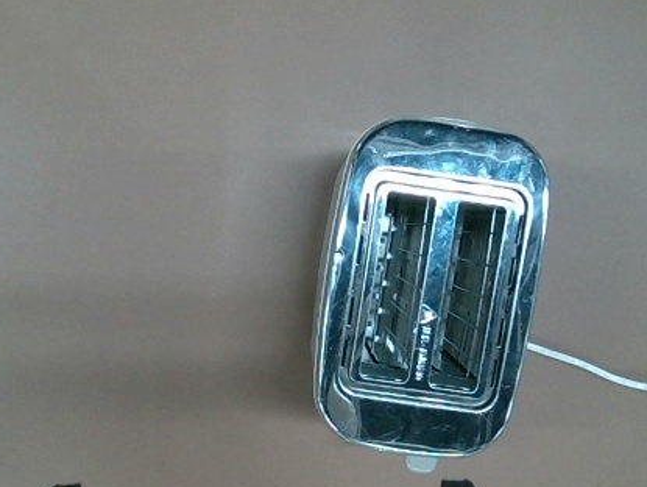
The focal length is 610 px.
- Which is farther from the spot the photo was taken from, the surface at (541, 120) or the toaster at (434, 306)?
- Between the surface at (541, 120) and the toaster at (434, 306), the one lying at greater depth is the surface at (541, 120).
